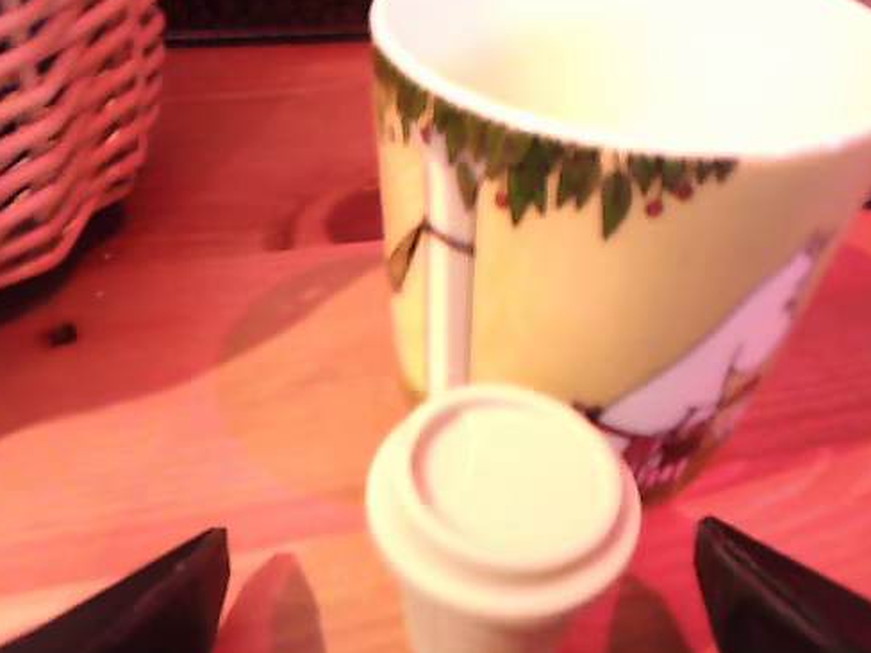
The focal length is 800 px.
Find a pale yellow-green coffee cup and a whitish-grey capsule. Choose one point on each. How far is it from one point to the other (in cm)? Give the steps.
Pale yellow-green coffee cup: at (636, 200), depth ~ 10.0 cm
Whitish-grey capsule: at (498, 530), depth ~ 10.1 cm
Offset across the image ~ 4.4 cm
Depth offset = 10.1 - 10.0 = 0.1 cm
Straight-line distance = sqrt(offset across the image**2 + depth offset**2) = sqrt(4.4**2 + 0.1**2) = 4.4 cm
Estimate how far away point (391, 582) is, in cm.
14.0
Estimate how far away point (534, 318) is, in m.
0.12
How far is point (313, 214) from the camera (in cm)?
22.5
